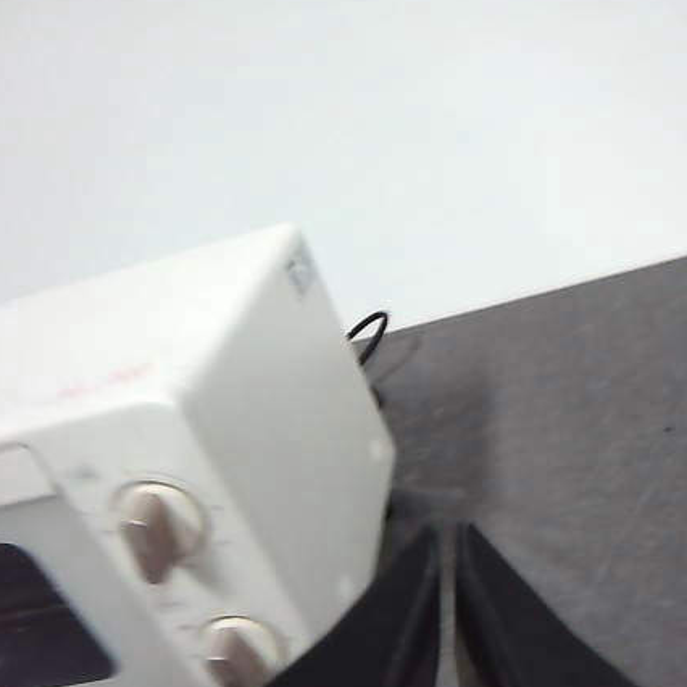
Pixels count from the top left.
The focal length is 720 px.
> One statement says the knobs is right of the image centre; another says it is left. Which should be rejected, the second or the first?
The first
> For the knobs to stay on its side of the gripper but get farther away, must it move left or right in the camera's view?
Left
